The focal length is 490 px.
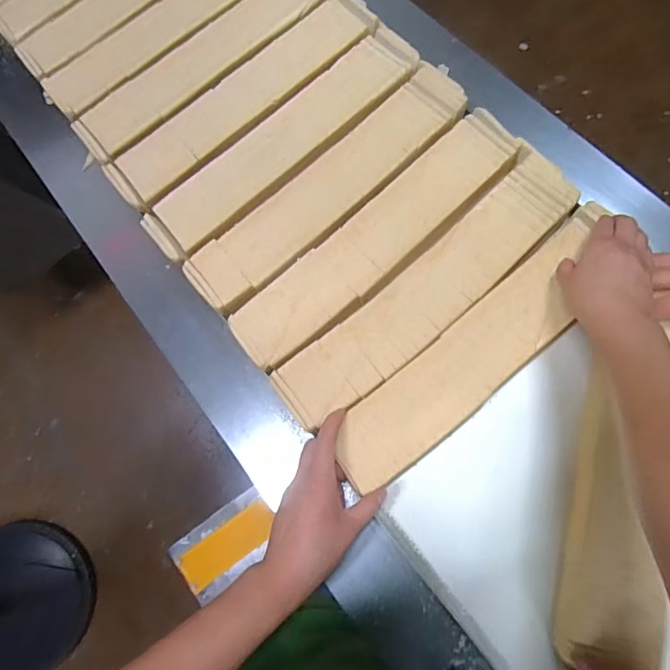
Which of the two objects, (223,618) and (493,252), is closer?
(223,618)

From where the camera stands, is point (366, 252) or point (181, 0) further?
point (181, 0)

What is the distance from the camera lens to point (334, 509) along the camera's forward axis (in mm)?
431

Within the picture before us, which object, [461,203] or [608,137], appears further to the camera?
[608,137]

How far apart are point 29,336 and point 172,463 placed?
2.059 feet

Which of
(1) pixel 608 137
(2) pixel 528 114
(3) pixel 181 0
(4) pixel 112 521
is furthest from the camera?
(1) pixel 608 137

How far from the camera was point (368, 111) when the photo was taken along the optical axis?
1.856ft

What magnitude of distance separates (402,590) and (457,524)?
0.083m

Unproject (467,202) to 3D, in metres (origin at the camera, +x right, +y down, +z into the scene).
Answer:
(0.146, -0.147, 0.520)

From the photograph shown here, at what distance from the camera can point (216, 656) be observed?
370 mm

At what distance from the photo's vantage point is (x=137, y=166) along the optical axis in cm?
60.3

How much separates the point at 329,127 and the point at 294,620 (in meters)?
0.605

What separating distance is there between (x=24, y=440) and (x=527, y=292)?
1639 mm

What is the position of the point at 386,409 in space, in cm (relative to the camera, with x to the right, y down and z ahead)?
(5.1, 7.3, 48.6)

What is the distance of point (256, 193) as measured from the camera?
1.872 ft

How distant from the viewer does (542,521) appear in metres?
0.499

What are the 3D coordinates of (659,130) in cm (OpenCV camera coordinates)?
(118.0, -74.4, 165.0)

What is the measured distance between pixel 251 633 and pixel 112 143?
1.813ft

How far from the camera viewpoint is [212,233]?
56.0 centimetres

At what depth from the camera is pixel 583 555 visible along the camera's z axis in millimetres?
455

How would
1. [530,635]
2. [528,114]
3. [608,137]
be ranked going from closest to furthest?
[530,635] → [528,114] → [608,137]

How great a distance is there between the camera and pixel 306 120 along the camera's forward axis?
0.571 meters

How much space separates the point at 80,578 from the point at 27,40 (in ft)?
4.562
